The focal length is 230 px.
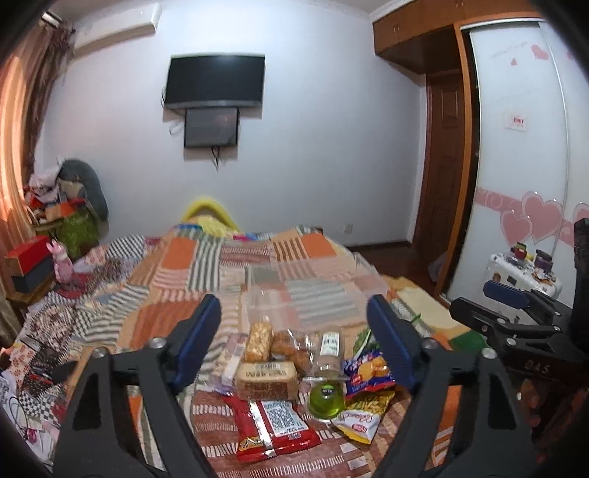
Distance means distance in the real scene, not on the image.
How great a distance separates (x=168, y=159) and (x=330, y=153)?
1.30 metres

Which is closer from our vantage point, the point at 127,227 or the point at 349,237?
the point at 127,227

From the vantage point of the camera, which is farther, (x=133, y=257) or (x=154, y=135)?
(x=154, y=135)

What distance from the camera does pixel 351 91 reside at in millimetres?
1634

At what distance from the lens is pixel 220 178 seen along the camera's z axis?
158.7cm

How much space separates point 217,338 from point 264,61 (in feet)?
6.01

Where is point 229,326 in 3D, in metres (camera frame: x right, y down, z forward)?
(-0.126, 0.168, 0.396)

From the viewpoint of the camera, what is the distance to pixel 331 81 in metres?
1.55

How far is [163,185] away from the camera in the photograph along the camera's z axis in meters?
1.46

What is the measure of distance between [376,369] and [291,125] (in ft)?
5.68

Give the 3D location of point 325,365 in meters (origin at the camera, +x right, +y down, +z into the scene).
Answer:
(0.040, 0.166, 0.261)

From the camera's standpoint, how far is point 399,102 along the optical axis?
5.911 feet

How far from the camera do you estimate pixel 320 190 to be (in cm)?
188.0

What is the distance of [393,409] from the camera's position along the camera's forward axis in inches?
8.07

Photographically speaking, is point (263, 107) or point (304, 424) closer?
point (304, 424)

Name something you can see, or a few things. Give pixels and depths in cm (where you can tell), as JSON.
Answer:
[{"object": "red box", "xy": [29, 253]}, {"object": "red packet", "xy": [274, 425], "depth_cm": 18.5}, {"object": "green round jar", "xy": [327, 398], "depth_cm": 22.1}, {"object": "brown bread pack", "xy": [264, 378], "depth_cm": 23.0}, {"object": "blue chip bag", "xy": [367, 371], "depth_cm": 22.9}, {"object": "wardrobe", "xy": [514, 147]}]

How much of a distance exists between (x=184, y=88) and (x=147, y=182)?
746mm

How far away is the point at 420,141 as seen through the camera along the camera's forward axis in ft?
6.57
